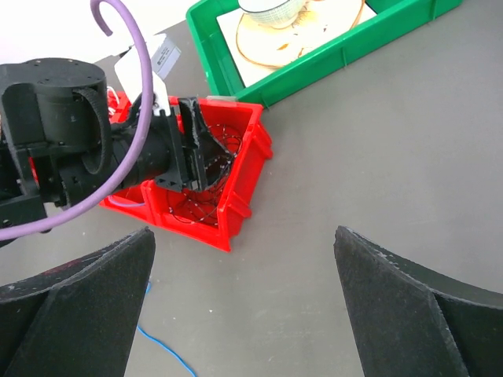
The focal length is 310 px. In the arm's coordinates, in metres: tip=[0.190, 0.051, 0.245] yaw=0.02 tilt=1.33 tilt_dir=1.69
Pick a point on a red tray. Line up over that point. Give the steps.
Red tray: pixel (221, 223)
Spot straight below the gripper: (326, 289)
Gap right in the picture: about -0.103 m
Gap up in the picture: about 0.072 m
Picture right, in the arm's axes = (cos(yaw), sin(yaw)) = (cos(0.02), sin(0.02)) = (1.000, 0.020)
Picture up, in the arm's axes = (-sin(yaw), cos(yaw)) = (-0.020, 1.000)
Move = gap right * picture right + gap up * picture up = -0.103 * (1.000, 0.020) + 0.072 * (-0.020, 1.000) = (-0.104, 0.070) m
Target = tip + move = (0.190, 0.051) + (-0.104, 0.070) = (0.086, 0.121) m
Length of the move = sqrt((-0.104)^2 + 0.070^2) = 0.125 m
Already lined up (within 0.02 m)? 0.125 >= 0.02, so no
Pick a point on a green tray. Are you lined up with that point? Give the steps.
Green tray: pixel (398, 16)
Spot straight below the gripper: (326, 289)
Gap right in the picture: about 0.134 m
Gap up in the picture: about 0.316 m
Picture right, in the arm's axes = (cos(yaw), sin(yaw)) = (cos(0.02), sin(0.02)) = (1.000, 0.020)
Picture up, in the arm's axes = (-sin(yaw), cos(yaw)) = (-0.020, 1.000)
Move = gap right * picture right + gap up * picture up = 0.134 * (1.000, 0.020) + 0.316 * (-0.020, 1.000) = (0.128, 0.319) m
Target = tip + move = (0.190, 0.051) + (0.128, 0.319) = (0.318, 0.370) m
Length of the move = sqrt(0.128^2 + 0.319^2) = 0.344 m
Lined up (within 0.02 m)? 0.344 >= 0.02, so no
